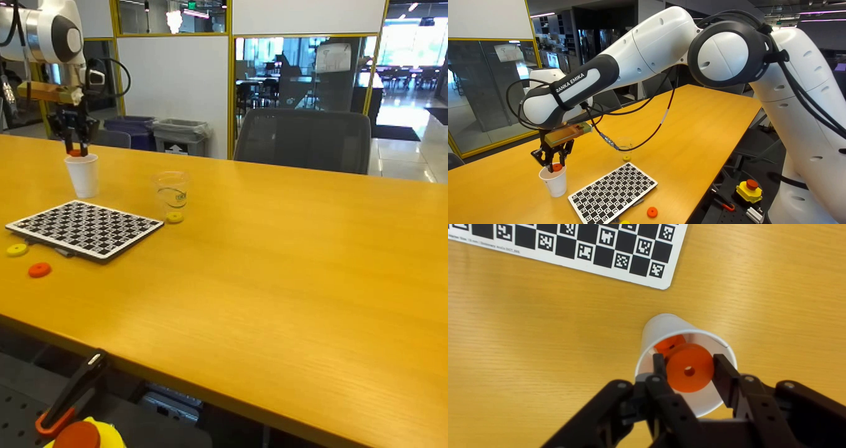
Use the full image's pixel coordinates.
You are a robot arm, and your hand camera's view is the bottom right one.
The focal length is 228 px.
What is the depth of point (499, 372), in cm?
29.2
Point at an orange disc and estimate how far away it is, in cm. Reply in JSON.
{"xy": [690, 383], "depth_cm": 16.7}
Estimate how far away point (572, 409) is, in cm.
32.4
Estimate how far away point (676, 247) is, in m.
0.25
